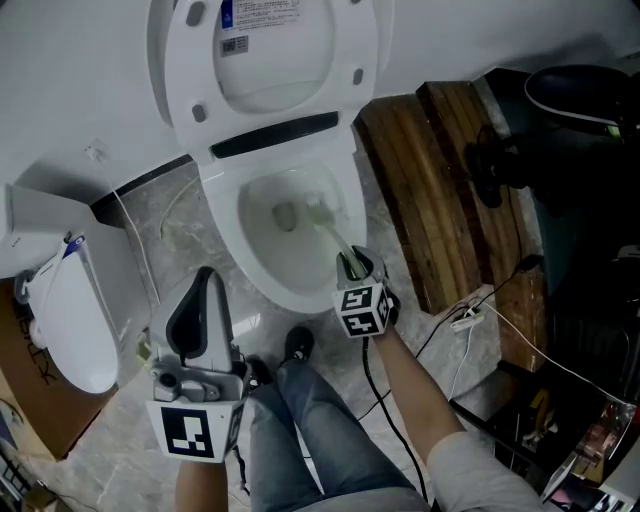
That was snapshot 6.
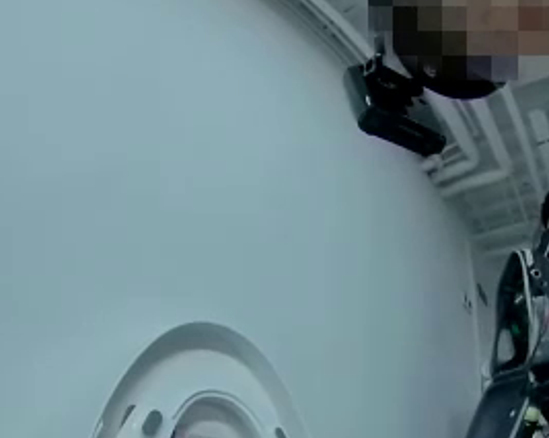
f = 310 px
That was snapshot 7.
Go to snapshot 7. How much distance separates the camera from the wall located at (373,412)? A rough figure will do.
approx. 80 cm
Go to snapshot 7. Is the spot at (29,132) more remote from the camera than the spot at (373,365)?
no
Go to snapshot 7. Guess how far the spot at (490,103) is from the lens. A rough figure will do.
approx. 171 cm
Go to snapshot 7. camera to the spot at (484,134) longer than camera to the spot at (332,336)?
yes
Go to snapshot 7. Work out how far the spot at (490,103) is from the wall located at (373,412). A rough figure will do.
approx. 185 cm
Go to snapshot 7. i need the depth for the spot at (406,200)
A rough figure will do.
approx. 162 cm
